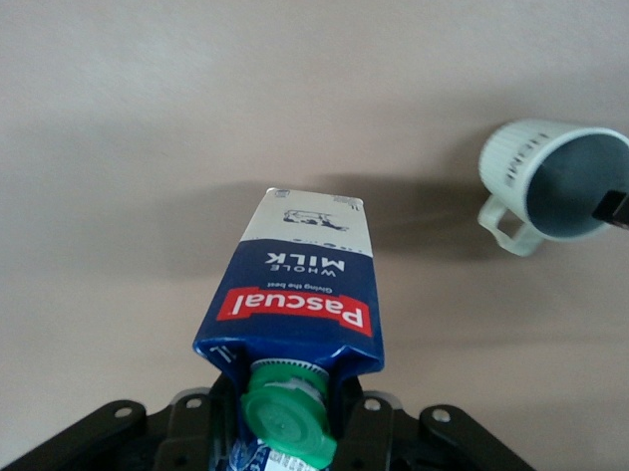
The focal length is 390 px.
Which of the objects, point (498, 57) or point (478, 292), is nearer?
point (498, 57)

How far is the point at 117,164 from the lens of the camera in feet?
1.247

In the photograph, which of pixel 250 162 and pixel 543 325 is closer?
pixel 250 162

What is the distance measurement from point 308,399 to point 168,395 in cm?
44.4

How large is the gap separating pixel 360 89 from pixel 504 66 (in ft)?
0.410

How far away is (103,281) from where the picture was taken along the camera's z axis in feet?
1.419

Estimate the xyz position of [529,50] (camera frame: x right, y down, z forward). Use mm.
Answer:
(183, -157, 326)

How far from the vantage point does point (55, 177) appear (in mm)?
388

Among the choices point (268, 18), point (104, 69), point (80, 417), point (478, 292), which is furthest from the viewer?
point (80, 417)

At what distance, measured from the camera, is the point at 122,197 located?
0.393 m

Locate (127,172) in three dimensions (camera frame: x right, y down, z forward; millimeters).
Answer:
(-186, -62, 383)

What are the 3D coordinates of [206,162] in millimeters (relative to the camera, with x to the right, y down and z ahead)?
(-104, -70, 376)

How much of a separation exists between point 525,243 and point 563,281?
12.6cm

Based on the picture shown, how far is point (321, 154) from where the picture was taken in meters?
0.368

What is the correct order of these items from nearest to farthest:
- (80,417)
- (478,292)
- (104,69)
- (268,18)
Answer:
(268,18) < (104,69) < (478,292) < (80,417)

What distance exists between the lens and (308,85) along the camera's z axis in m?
0.345

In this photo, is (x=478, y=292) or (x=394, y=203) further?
(x=478, y=292)

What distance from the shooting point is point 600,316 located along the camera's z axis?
421 millimetres

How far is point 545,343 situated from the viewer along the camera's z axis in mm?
438

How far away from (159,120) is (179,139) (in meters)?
0.024

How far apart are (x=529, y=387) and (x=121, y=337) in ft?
1.639

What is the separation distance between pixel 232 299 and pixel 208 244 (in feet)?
0.902

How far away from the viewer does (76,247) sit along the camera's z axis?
41.8 centimetres
